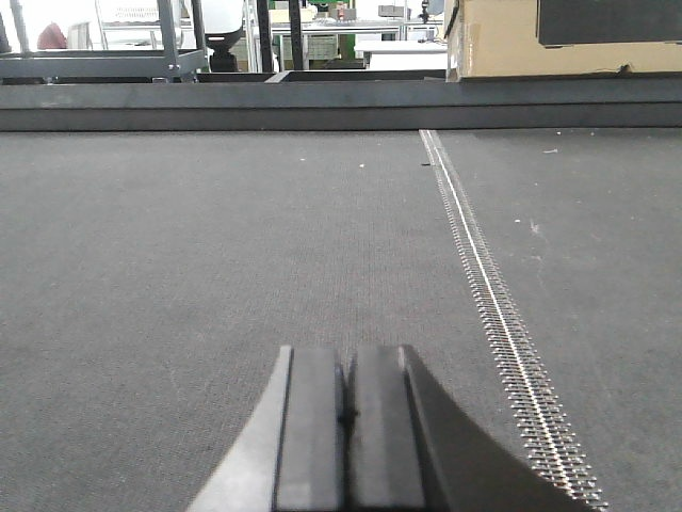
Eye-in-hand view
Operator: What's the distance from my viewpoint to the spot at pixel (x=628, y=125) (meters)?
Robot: 0.888 m
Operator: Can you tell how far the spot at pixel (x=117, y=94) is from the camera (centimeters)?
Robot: 92.0 cm
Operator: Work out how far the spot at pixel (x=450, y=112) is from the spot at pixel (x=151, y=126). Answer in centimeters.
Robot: 52.5 cm
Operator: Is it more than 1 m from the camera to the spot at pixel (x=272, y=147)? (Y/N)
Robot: N
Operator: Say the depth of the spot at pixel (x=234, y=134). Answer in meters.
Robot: 0.914 m
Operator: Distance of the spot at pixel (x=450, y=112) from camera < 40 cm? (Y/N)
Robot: N
